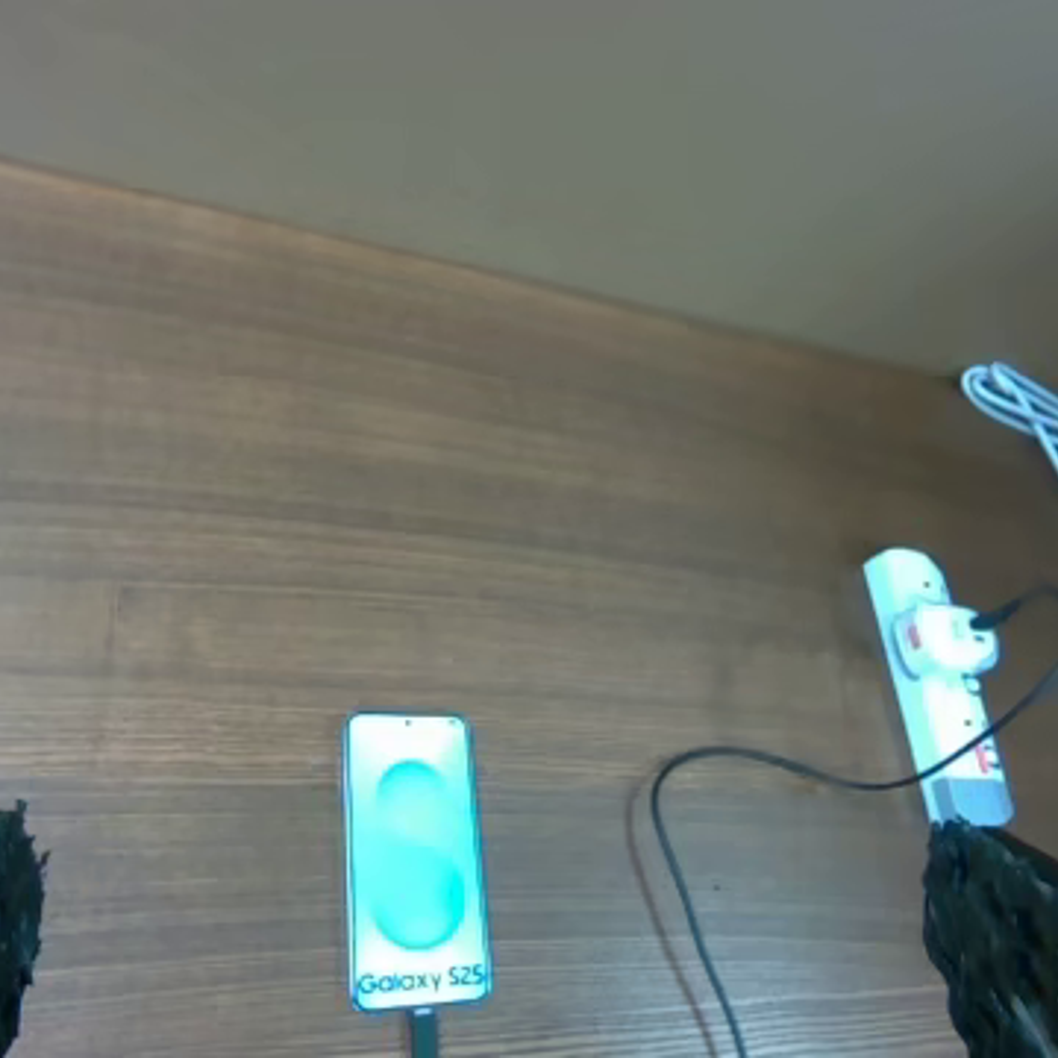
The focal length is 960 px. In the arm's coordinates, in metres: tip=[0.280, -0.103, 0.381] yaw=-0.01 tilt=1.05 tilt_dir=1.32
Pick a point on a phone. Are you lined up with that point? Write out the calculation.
Phone: at (412, 809)
Where the gripper would land if it went straight down: (145, 1041)
Error right in the picture ≈ 0.113 m
Error up in the picture ≈ 0.111 m
Picture right, in the arm's axes = (cos(yaw), sin(yaw)) = (cos(-0.01), sin(-0.01)) = (1.000, -0.010)
Picture up, in the arm's axes = (-sin(yaw), cos(yaw)) = (0.010, 1.000)
Move = error right × picture right + error up × picture up = 0.113 × (1.000, -0.010) + 0.111 × (0.010, 1.000) = (0.114, 0.110) m
Goal = tip + move = (0.280, -0.103) + (0.114, 0.110) = (0.394, 0.007) m
Length of the move = √(0.114² + 0.110²) = 0.158 m
Lined up (within 0.02 m)? 0.158 ≥ 0.02, so no
